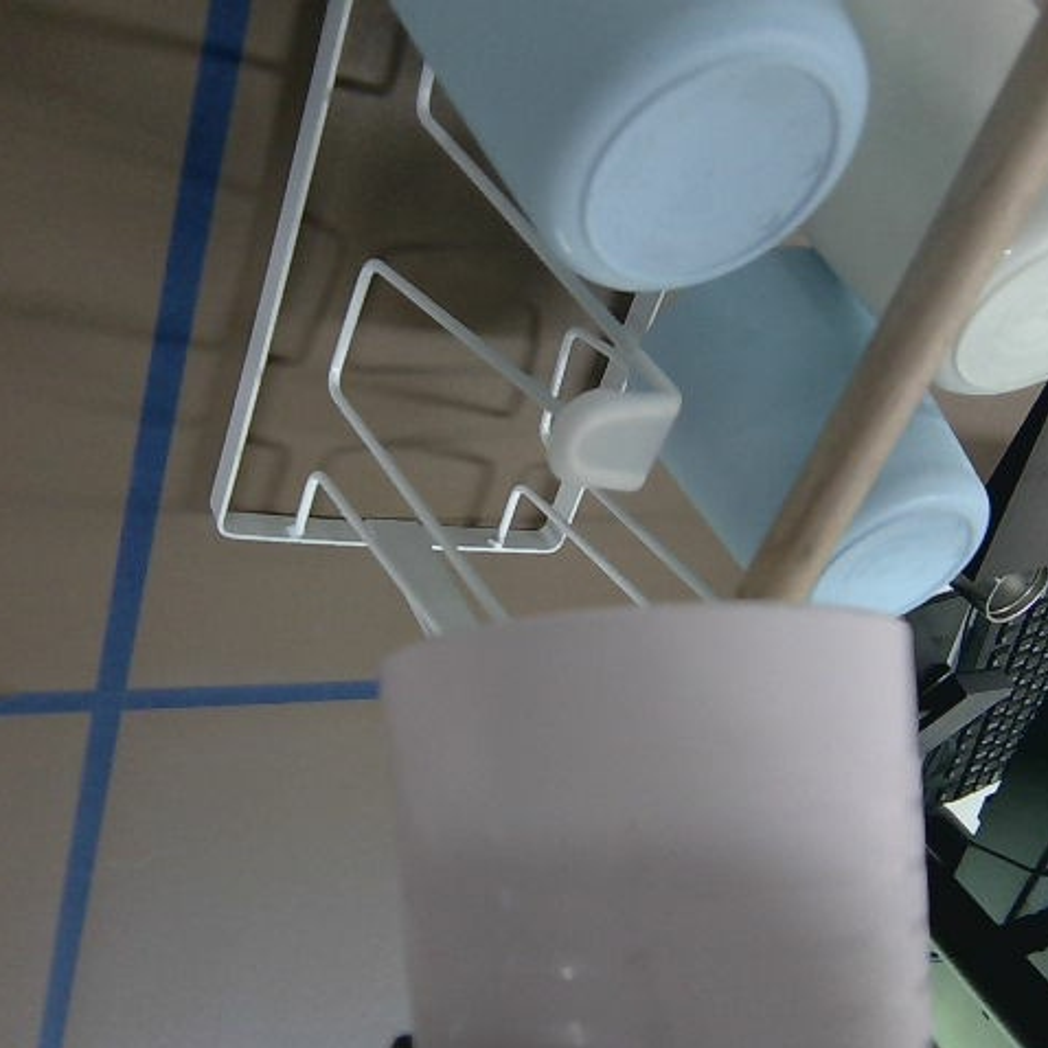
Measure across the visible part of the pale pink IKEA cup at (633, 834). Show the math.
Real size ~ 5.2 cm
Opposite edges: (397, 844), (920, 823)
Apparent size = sqrt((920 - 397)**2 + (844 - 823)**2) = 523 px
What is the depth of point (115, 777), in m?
0.381
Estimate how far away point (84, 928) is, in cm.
41.9
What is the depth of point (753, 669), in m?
0.086
